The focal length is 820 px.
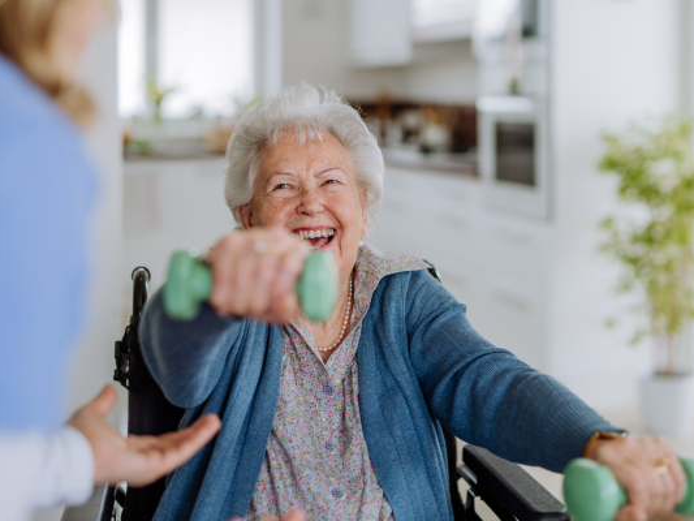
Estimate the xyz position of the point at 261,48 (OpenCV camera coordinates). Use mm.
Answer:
(-707, -1741, 6729)

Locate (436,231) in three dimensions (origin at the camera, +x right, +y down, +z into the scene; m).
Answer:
(0.49, -0.16, 4.47)

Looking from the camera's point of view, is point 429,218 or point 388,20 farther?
point 388,20

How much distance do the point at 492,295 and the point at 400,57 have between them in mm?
2216

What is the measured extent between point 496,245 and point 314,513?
108 inches

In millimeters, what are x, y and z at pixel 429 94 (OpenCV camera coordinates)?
(600, -1215, 5990)

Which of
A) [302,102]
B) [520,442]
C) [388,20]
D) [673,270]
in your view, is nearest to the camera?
[520,442]

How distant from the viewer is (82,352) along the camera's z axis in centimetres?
222

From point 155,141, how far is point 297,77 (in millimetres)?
1238

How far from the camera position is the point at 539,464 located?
3.69 feet

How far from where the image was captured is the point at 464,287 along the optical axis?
4.23m

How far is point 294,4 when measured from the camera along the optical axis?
250 inches

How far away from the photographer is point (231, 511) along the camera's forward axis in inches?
50.3

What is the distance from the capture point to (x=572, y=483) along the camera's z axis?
843 millimetres

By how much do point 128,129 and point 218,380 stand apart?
4971 millimetres

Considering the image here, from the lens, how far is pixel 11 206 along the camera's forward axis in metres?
0.49

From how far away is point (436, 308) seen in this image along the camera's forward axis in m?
1.43

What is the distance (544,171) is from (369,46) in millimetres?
2845

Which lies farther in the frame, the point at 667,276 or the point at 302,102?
the point at 667,276

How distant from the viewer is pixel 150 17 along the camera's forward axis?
6.28 metres

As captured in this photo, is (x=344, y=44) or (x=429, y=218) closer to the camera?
(x=429, y=218)

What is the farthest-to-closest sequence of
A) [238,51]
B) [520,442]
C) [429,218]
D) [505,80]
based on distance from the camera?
[238,51]
[429,218]
[505,80]
[520,442]

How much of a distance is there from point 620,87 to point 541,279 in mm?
891
